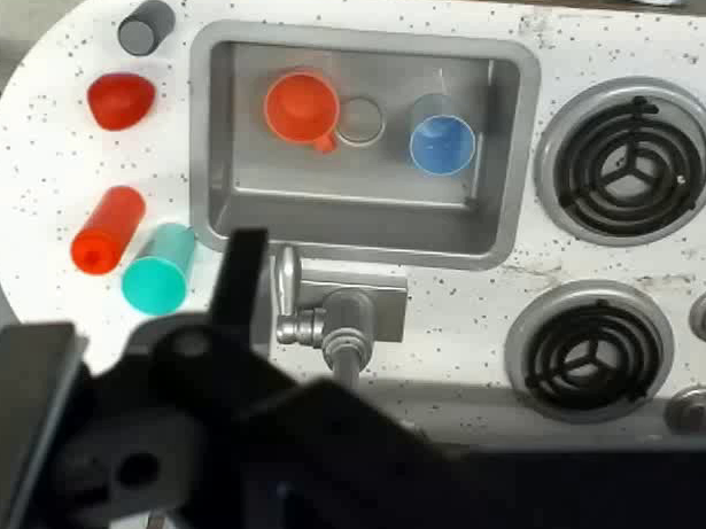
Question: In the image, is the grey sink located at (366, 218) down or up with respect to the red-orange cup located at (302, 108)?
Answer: down

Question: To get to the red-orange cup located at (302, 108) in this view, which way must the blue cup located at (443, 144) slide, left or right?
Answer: left

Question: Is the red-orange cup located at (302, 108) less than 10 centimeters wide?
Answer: yes

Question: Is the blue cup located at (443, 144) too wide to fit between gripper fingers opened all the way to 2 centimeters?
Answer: yes

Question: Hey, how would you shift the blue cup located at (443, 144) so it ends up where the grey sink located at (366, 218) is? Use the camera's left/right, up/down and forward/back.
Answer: 5.7 centimeters left, 6.1 centimeters down, 6.5 centimeters forward

